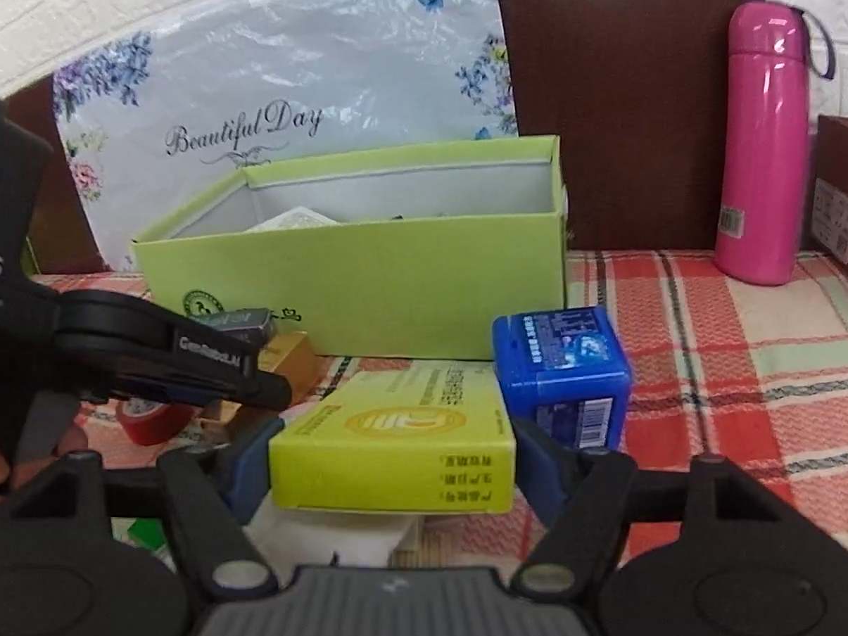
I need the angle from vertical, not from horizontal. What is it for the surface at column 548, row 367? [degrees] 89
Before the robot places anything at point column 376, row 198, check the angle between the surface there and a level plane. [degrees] 86
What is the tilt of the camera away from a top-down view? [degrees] 57
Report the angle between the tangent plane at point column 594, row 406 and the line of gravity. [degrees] 5
